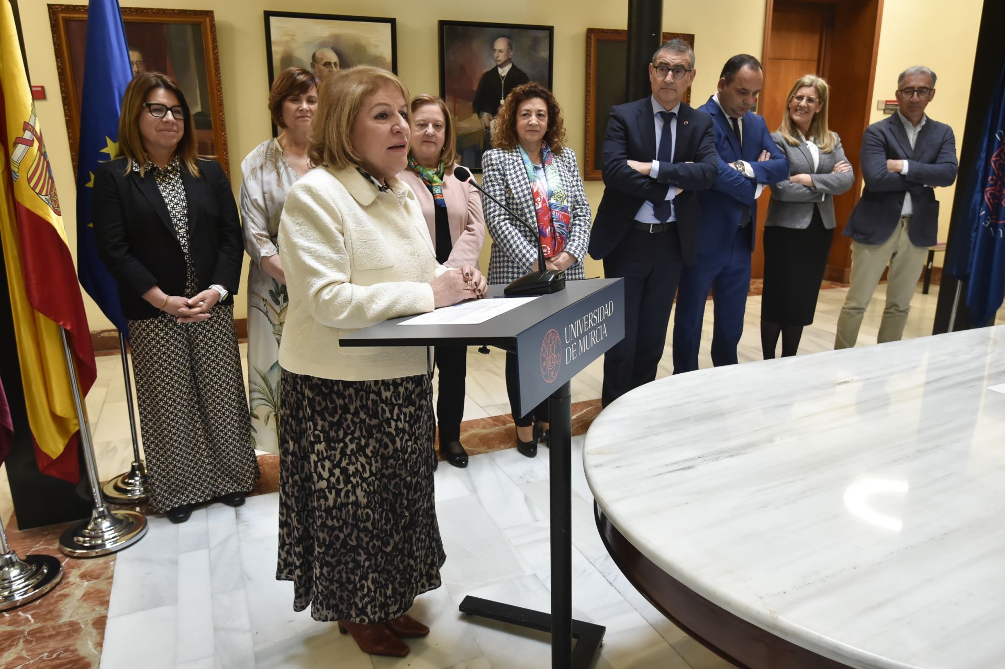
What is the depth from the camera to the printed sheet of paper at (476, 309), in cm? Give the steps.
Opposite edges: (411, 324), (535, 297)
Real size across the line of sight ≈ 23.3 cm
Apparent size = √((535 - 411)² + (324 - 297)²) = 127 px
Focal length ≈ 670 px
Depth = focal length · real size / apparent size = 670 · 23.3 / 127 = 122.9 cm
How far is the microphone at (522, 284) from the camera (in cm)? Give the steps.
Opposite edges: (464, 167), (519, 296)
Real size across the line of sight ≈ 30.1 cm
Apparent size = √((519 - 464)² + (296 - 167)²) = 140 px
Depth = focal length · real size / apparent size = 670 · 30.1 / 140 = 144.1 cm
